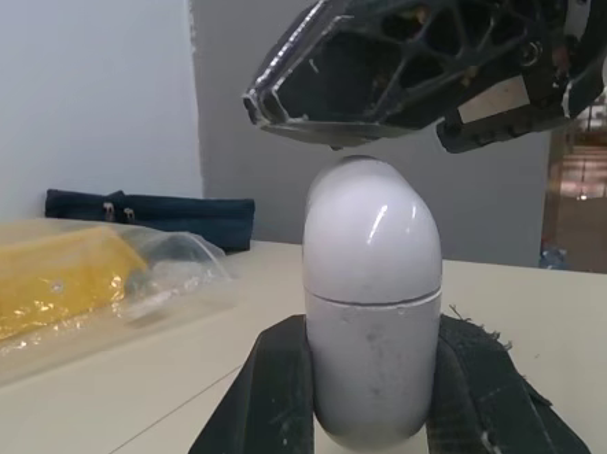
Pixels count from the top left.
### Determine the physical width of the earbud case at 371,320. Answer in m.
0.020 m

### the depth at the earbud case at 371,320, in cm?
7.4 cm

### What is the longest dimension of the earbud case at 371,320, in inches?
1.8 in

